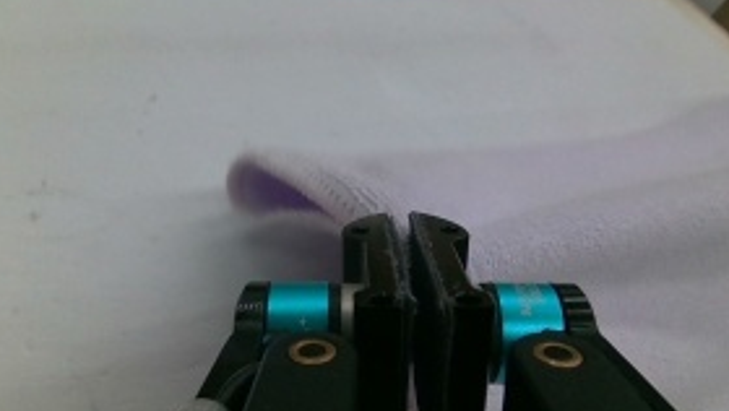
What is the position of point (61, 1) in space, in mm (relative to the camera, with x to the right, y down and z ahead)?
(-116, -78, 215)

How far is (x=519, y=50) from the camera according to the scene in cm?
32.1

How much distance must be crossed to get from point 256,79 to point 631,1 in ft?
1.110

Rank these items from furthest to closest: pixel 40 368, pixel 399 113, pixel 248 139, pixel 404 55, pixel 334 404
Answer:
1. pixel 404 55
2. pixel 399 113
3. pixel 248 139
4. pixel 40 368
5. pixel 334 404

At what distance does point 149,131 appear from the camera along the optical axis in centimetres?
18.9

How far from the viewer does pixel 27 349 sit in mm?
131

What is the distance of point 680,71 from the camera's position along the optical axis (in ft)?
1.271

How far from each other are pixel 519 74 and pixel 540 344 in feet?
0.836

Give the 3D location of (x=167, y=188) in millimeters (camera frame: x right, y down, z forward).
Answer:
(-62, -5, 177)

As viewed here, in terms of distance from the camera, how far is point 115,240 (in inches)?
6.25

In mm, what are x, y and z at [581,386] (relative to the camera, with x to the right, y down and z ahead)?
(25, 21, 64)

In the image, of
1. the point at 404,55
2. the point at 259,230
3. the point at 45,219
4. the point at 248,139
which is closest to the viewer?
the point at 45,219

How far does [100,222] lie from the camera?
0.161 meters

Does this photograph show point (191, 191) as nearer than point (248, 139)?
Yes

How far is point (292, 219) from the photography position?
0.186 metres

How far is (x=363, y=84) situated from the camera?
248mm

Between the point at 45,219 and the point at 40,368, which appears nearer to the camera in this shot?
the point at 40,368

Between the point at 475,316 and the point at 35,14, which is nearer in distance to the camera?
the point at 475,316

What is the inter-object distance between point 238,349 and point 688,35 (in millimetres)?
467

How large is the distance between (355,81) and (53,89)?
118mm

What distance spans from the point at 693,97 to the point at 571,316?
34.5 cm

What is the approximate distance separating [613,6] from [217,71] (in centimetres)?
32.1

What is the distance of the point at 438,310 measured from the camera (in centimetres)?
8.1
